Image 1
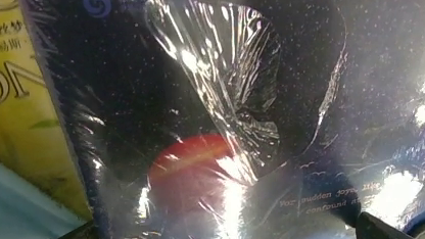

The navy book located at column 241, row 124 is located 0.052 meters from the end effector's fingertips.
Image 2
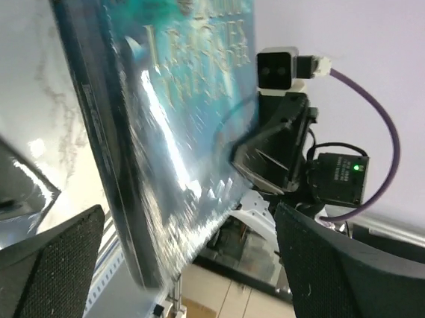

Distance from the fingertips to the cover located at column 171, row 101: 0.056 meters.
